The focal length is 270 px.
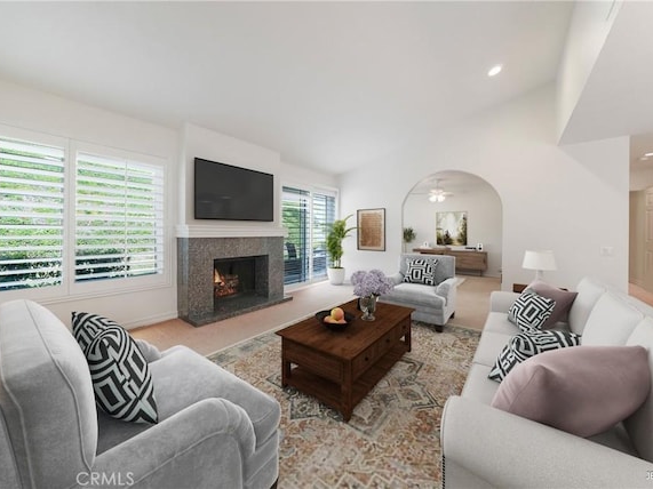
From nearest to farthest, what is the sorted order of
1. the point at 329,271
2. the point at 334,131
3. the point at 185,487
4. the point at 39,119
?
the point at 185,487 < the point at 39,119 < the point at 334,131 < the point at 329,271

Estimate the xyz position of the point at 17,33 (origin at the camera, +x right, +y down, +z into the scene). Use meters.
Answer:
(-2.34, -1.60, 1.97)

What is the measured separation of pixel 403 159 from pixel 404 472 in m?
5.15

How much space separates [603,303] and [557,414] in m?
1.10

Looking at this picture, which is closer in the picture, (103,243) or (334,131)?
(103,243)

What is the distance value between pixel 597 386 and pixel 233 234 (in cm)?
388

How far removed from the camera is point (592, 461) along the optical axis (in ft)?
2.57

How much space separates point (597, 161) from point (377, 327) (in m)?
4.14

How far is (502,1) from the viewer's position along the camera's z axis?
257 centimetres

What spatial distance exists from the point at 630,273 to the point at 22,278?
9.69m

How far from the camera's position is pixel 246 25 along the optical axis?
2329 mm

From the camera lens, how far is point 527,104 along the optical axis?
14.2 feet

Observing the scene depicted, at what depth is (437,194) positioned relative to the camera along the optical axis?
273 inches

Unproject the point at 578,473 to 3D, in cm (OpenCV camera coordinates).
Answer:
(68, 63, 77)

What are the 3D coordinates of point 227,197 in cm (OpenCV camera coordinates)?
(-145, -69, 389)

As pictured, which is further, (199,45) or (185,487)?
(199,45)

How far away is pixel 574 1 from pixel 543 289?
112 inches

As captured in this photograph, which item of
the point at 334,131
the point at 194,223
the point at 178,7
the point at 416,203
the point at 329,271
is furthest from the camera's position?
the point at 416,203

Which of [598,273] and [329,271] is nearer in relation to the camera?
[598,273]

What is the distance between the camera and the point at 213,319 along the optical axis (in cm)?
344

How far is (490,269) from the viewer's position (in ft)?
24.8

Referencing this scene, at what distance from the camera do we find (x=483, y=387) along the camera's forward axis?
143 cm

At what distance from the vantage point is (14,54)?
6.91 feet
